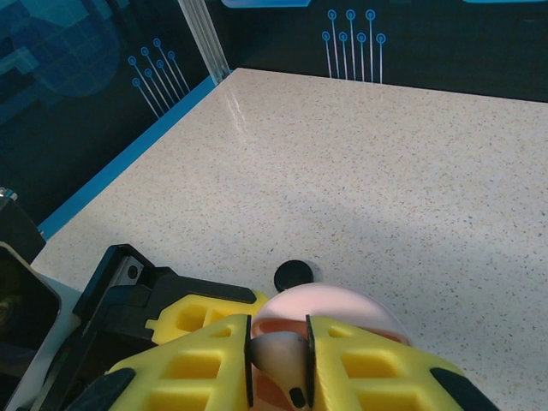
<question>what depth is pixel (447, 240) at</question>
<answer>Roughly 16 inches</answer>
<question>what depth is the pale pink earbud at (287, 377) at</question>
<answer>Roughly 3 inches</answer>
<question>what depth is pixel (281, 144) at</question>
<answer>Roughly 24 inches</answer>
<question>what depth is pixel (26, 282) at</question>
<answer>Roughly 4 inches</answer>
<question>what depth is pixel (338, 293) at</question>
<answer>Roughly 4 inches</answer>
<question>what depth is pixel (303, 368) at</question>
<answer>Roughly 3 inches</answer>
